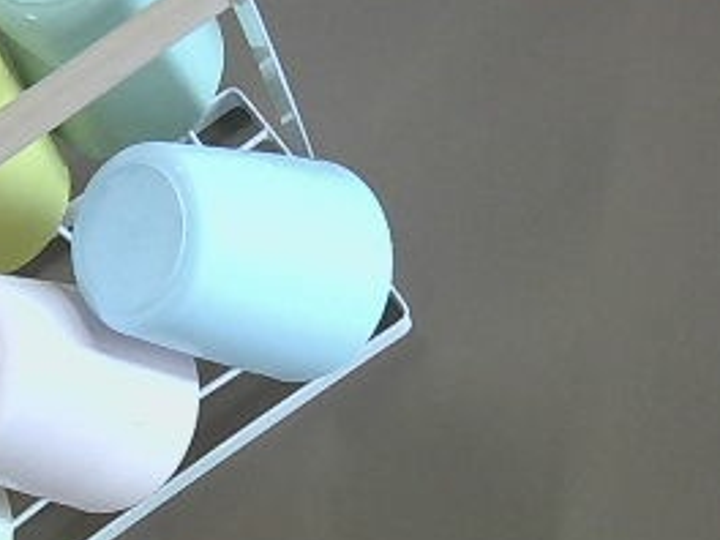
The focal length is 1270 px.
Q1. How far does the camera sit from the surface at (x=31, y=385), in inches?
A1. 14.2

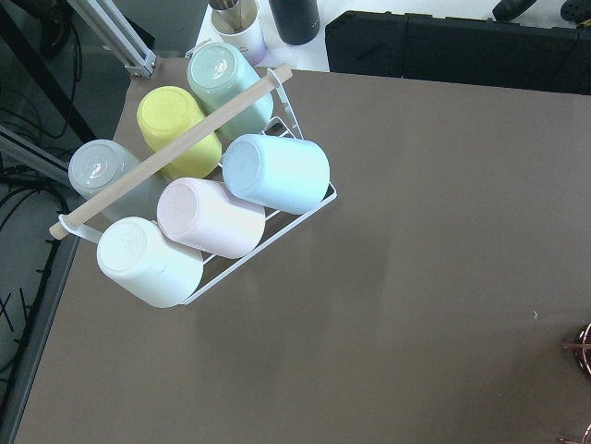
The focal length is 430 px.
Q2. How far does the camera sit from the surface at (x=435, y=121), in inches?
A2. 20.4

